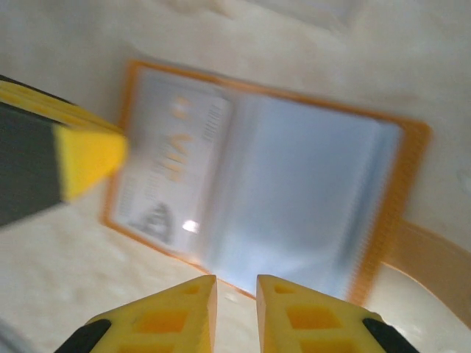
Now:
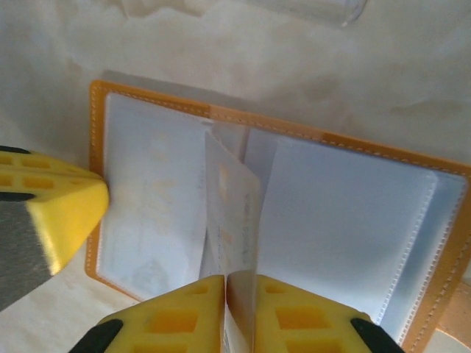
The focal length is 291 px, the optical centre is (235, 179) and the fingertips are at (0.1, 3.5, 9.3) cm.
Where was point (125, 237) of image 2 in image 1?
[140, 184]
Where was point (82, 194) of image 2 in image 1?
[104, 136]
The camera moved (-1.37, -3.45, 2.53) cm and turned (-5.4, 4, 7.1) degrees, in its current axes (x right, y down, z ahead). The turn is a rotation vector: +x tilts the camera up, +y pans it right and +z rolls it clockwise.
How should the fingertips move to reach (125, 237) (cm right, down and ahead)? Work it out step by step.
Same point in image 1: (140, 184)
Lens distortion: small
With the camera's turn undone = (140, 184) rotated by (5.4, -4, -7.1) degrees = (117, 170)
Parallax in y = 170 - 237 = -67 px
Pixels from centre = 170 - 179 = -9 px
Depth = (focal length * move down - pixels from centre * move ahead) / parallax = (291 * (-3.45) - (-9) * 2.53) / (-67) = (-1003.95 - (-22.77)) / (-67) = -981.18 / (-67) = 14.6 cm
Right of the camera = (x - centre x) * depth / focal length = (125 - 235) * 14.6 / 291 = -5.5 cm
Down from the camera = (y - centre y) * depth / focal length = (237 - 179) * 14.6 / 291 = 2.9 cm
Offset = (right, down, depth) - fingertips = (-5.5, 2.9, 14.6) - (0.1, 3.5, 9.3) = (-5.6, -0.6, 5.3) cm
Between the fingers? no
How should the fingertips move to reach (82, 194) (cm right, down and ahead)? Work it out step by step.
Same point in image 1: (104, 136)
Lens distortion: small
With the camera's turn undone = (104, 136) rotated by (5.4, -4, -7.1) degrees = (70, 124)
Parallax in y = 124 - 194 = -70 px
Pixels from centre = 124 - 179 = -55 px
Depth = (focal length * move down - pixels from centre * move ahead) / parallax = (291 * (-3.45) - (-55) * 2.53) / (-70) = (-1003.95 - (-139.15)) / (-70) = -864.8 / (-70) = 12.4 cm
Right of the camera = (x - centre x) * depth / focal length = (82 - 235) * 12.4 / 291 = -6.5 cm
Down from the camera = (y - centre y) * depth / focal length = (194 - 179) * 12.4 / 291 = 0.6 cm
Offset = (right, down, depth) - fingertips = (-6.5, 0.6, 12.4) - (0.1, 3.5, 9.3) = (-6.6, -2.9, 3.1) cm
Between the fingers? no
